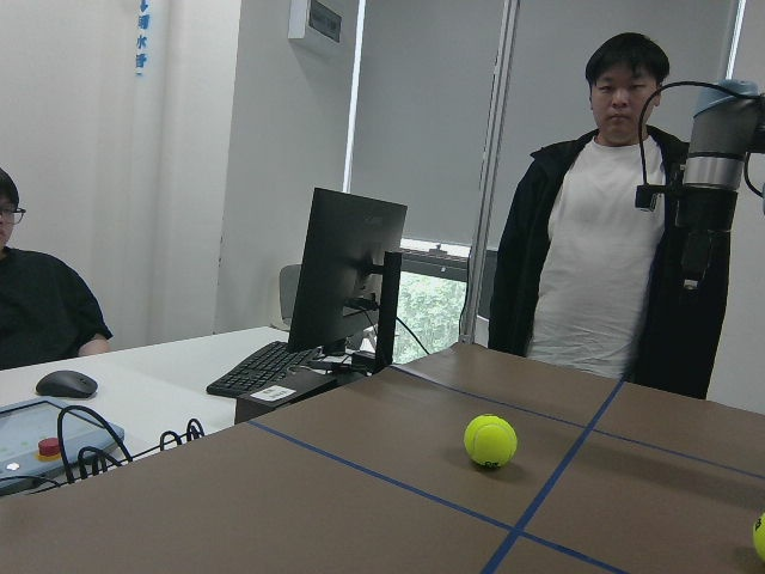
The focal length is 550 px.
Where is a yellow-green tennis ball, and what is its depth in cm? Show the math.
Position in the image: (490, 435)
Edge pixels: (470, 422), (508, 460)
Size in pixels = sqrt((508 - 470)^2 + (460 - 422)^2) = 54 px
True size ≈ 6.7 cm
Distance = focal length * true size / size in pixels = 550 * 6.7 / 54 = 68.2 cm
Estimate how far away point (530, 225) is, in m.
1.51
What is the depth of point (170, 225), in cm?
243.1
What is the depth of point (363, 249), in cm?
126.0
